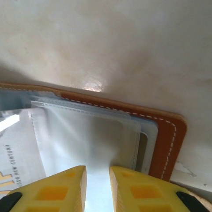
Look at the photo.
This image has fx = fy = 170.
depth of the point at [203, 93]
(A) 17 mm
(B) 33 mm
(C) 63 mm
(D) 121 mm
C
Range to the point at [135, 77]?
(A) 69 mm
(B) 187 mm
(C) 114 mm
(D) 308 mm
A
What's the distance to the point at [22, 32] from the camera position?
(A) 45 mm
(B) 78 mm
(C) 135 mm
(D) 233 mm
B
How far does the point at [178, 104] lie from the point of view of this shot?
(A) 18 mm
(B) 69 mm
(C) 35 mm
(D) 135 mm
B
Would you say the point at [183, 170] lies more than 200 mm from where the camera is?
(A) Yes
(B) No
B
Please give distance of the point at [117, 113] from the point at [178, 104].
(A) 12 mm
(B) 24 mm
B
Range to the point at [117, 113]?
(A) 164 mm
(B) 111 mm
(C) 75 mm
(D) 243 mm
C
